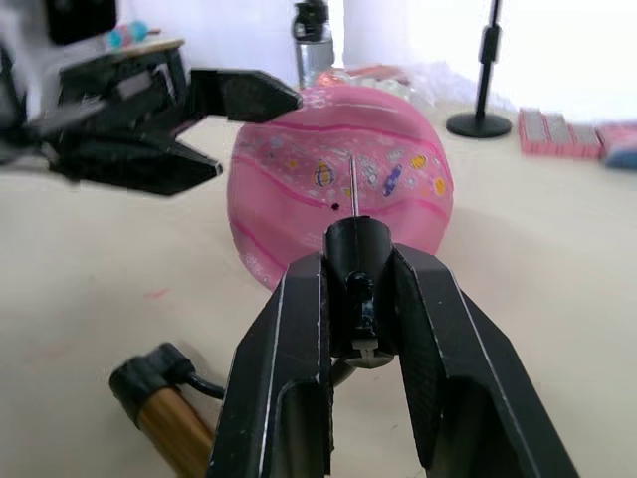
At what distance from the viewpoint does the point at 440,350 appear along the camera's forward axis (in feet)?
0.200

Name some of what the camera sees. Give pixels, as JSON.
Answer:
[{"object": "needle", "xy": [353, 185]}]

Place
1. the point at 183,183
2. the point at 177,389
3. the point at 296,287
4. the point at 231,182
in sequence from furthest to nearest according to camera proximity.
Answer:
the point at 231,182
the point at 177,389
the point at 183,183
the point at 296,287

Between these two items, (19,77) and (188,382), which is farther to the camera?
(188,382)

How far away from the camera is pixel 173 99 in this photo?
0.219m

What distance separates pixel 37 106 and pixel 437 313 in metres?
0.215

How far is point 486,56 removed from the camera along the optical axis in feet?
1.796

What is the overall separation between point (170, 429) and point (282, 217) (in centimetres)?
14.8

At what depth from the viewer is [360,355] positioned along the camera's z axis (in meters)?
0.083

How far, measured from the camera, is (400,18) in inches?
31.18

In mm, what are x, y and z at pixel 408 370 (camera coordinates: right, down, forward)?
(18, 26, 77)

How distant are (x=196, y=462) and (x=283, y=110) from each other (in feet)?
0.635

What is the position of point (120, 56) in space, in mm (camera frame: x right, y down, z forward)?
(-99, -90, 193)

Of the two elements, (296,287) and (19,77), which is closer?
(296,287)

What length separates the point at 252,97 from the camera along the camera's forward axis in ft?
0.716

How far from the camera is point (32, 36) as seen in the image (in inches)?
6.86

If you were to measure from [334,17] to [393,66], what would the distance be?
22.3 cm

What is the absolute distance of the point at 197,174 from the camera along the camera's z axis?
16.1 cm
